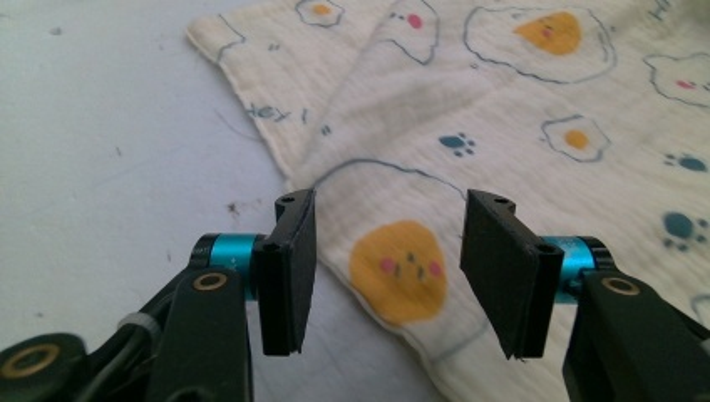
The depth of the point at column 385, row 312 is 4.5 inches.
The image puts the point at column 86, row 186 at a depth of 5.4 inches.
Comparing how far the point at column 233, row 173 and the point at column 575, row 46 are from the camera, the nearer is the point at column 233, row 173.
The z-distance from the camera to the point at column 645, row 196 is 5.8 inches.
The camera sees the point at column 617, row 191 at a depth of 5.8 inches.
